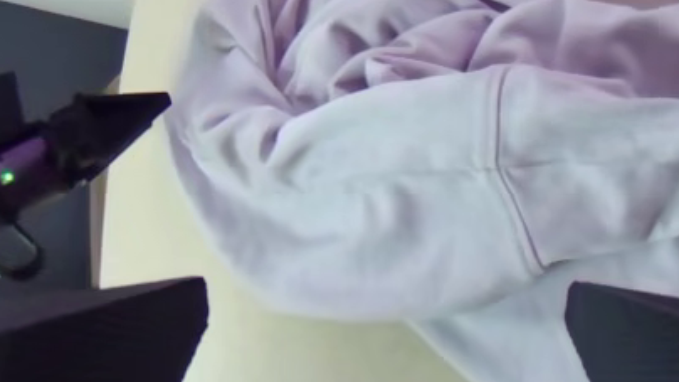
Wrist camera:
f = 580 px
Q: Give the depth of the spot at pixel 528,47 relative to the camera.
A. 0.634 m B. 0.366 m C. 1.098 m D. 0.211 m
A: D.
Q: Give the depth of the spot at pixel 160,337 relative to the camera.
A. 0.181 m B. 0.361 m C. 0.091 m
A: C.
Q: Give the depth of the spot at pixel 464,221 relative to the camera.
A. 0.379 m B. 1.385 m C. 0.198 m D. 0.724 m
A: C.
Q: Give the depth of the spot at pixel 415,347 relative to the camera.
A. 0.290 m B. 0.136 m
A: A.
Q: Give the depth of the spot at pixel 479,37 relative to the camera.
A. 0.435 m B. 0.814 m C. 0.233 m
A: C.
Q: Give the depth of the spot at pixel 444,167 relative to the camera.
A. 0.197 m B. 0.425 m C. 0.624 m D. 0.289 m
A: A.
